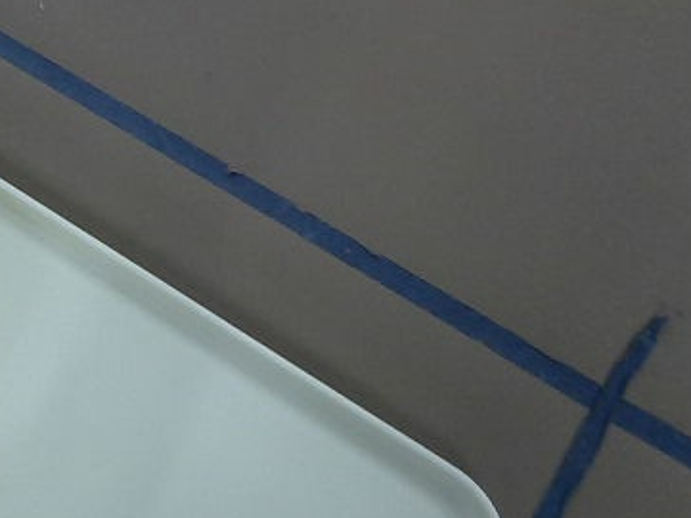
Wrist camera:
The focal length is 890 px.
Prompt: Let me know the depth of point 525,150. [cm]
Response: 34.3cm.

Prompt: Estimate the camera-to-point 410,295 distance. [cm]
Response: 32.8cm.

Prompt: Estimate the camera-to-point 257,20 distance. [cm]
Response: 35.0cm.

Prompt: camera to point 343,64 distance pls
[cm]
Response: 34.7cm.

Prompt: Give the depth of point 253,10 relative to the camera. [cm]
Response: 35.0cm.

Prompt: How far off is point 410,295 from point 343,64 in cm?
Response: 9.5cm.

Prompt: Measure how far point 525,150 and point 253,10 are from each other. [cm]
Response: 11.9cm.

